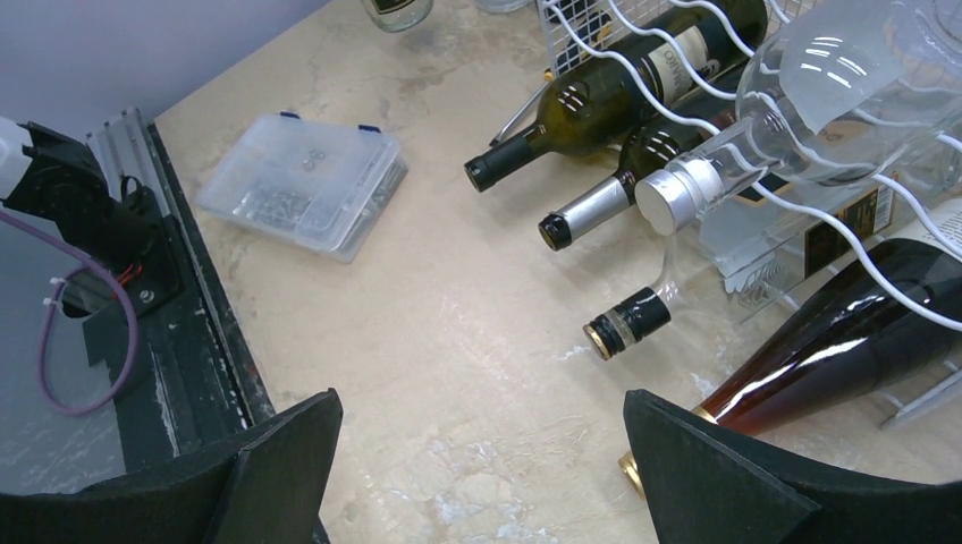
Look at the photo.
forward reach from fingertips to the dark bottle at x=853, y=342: 10 centimetres.
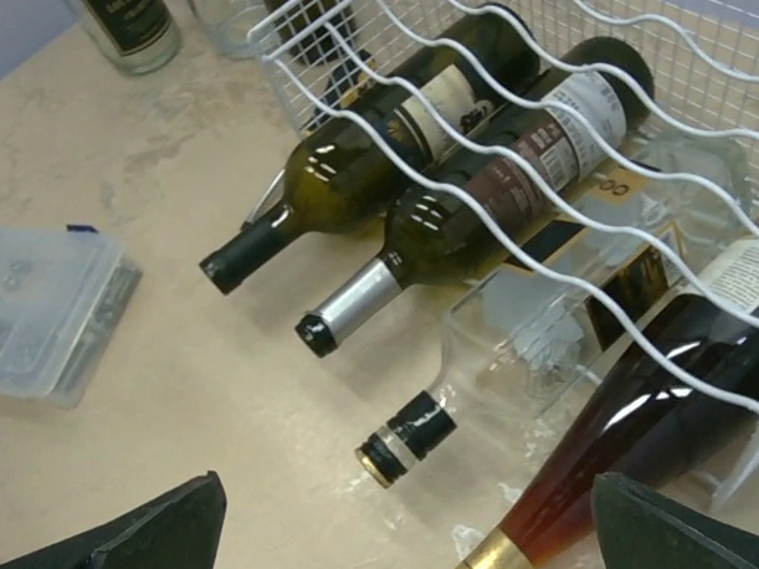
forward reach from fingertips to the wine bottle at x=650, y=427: 12 centimetres.
